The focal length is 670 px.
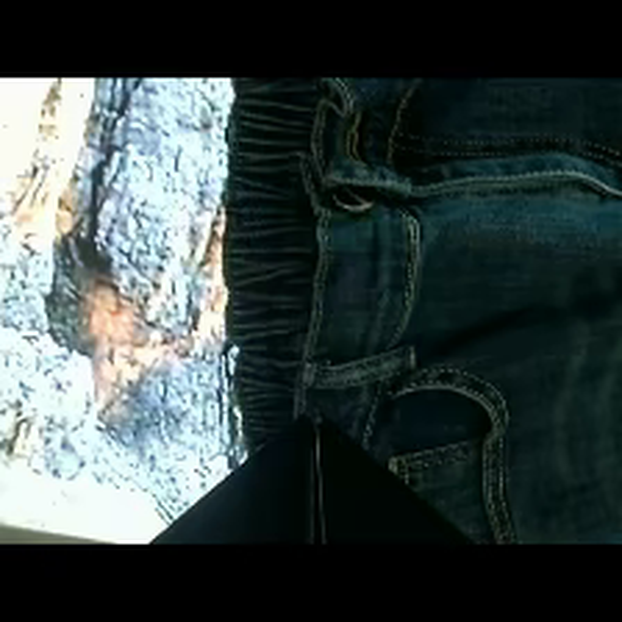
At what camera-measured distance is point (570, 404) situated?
297mm

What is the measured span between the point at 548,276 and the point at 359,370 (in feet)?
0.30

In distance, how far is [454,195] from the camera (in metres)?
0.28

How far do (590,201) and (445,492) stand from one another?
14.2 cm

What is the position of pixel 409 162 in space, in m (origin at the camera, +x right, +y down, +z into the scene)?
(0.050, -0.068, 0.281)

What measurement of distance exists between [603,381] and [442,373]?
77 mm

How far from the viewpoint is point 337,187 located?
0.26 m

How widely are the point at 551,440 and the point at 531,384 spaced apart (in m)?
0.03

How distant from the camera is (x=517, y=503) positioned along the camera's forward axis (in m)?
0.30

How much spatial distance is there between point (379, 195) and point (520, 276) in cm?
7.2

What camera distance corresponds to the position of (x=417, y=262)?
27.3 cm

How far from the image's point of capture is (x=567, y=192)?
0.29 m

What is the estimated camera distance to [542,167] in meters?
0.28

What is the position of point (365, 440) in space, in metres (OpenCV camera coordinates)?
(0.032, 0.050, 0.282)

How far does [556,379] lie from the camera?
0.29 meters

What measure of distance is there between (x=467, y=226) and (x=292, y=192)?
7.5cm

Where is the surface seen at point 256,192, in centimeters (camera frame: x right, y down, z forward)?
(-1.3, -5.1, 26.3)

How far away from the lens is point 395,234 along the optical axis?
0.880ft
